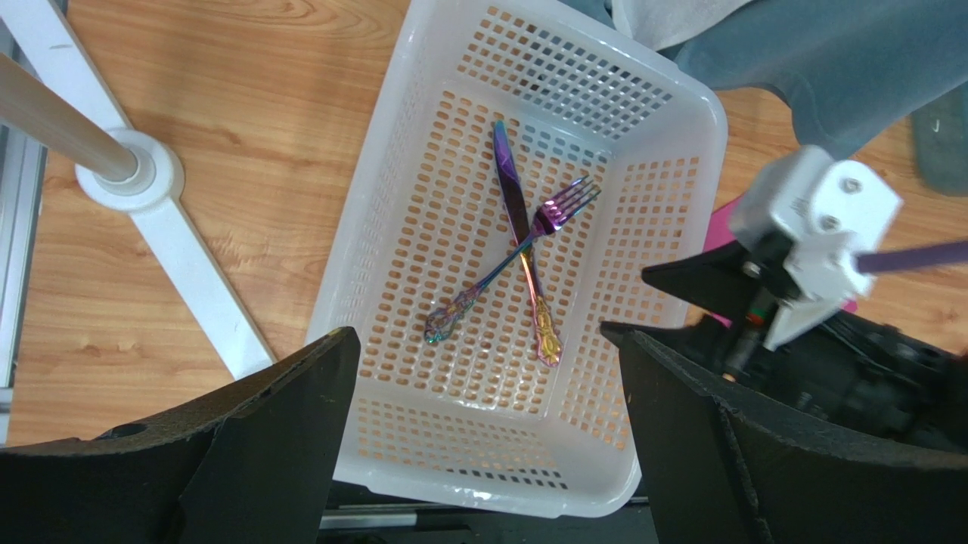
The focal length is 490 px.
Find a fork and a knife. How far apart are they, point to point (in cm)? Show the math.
Fork: at (563, 206), depth ~ 45.7 cm
Knife: at (546, 337), depth ~ 45.7 cm
Difference in the image plane ~ 12.2 cm
Depth difference = 45.7 - 45.7 = 0.0 cm
Total distance = sqrt(difference in the image plane**2 + depth difference**2) = sqrt(12.2**2 + 0.0**2) = 12.2 cm
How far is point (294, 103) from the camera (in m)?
0.392
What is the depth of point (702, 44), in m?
0.386
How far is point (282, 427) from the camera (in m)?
0.095
